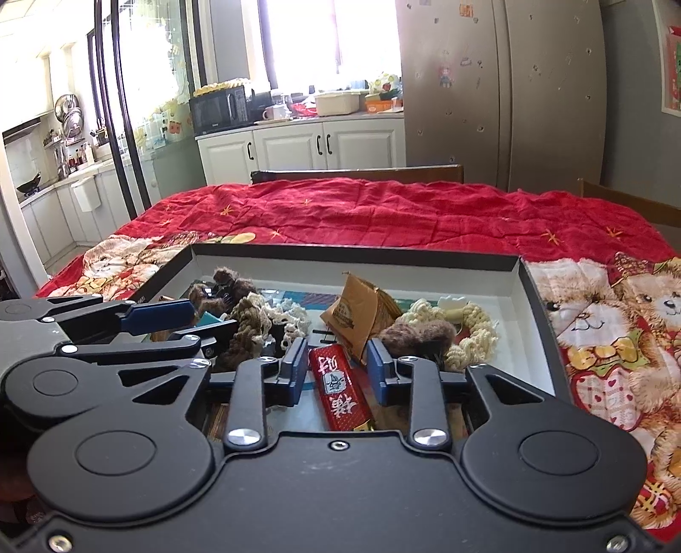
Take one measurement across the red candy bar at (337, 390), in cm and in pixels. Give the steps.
Physical size ≈ 2.3 cm
Opposite edges: (319, 396), (358, 384)
Size in pixels = √((358 − 319)² + (396 − 384)²) = 41 px
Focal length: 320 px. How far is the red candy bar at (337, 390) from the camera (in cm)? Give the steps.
Depth = focal length × physical size / size in pixels = 320 × 2.3 / 41 = 18.0 cm
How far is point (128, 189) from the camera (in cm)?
150.6
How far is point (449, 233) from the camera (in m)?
0.35
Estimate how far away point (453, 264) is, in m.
0.25
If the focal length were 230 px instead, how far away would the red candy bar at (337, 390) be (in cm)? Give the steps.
Depth = focal length × physical size / size in pixels = 230 × 2.3 / 41 = 12.9 cm
